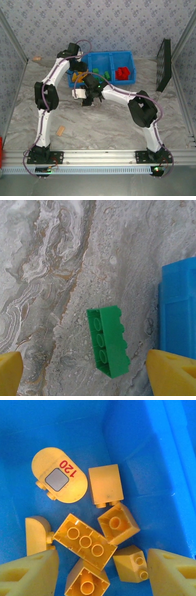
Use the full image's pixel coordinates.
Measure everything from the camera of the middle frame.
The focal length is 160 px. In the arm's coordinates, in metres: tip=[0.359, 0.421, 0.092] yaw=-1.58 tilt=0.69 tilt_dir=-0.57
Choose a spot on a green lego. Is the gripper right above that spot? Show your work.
Green lego: pixel (108, 341)
Spot straight below the gripper: (55, 343)
Error right in the picture ≈ 0.039 m
Error up in the picture ≈ 0.003 m
Picture right, in the arm's axes = (cos(yaw), sin(yaw)) = (cos(-1.58), sin(-1.58)) = (-0.009, -1.000)
Picture up, in the arm's axes = (-sin(yaw), cos(yaw)) = (1.000, -0.009)
Move = error right × picture right + error up × picture up = 0.039 × (-0.009, -1.000) + 0.003 × (1.000, -0.009) = (0.003, -0.039) m
New position = tip + move = (0.359, 0.421) + (0.003, -0.039) = (0.362, 0.382) m
Length of the move = √(0.003² + (-0.039)²) = 0.039 m
Lined up (within 0.02 m)? 0.039 ≥ 0.02, so no
